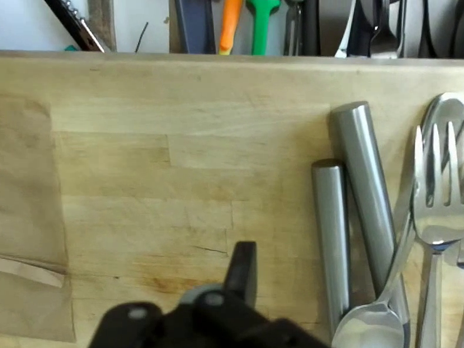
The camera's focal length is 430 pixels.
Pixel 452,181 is 1.9 centimeters above the countertop.
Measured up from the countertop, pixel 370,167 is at 1.9 centimeters.
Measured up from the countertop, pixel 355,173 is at 1.7 centimeters.
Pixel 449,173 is 1.5 centimeters above the countertop.
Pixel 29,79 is 0.0 centimeters above the countertop.
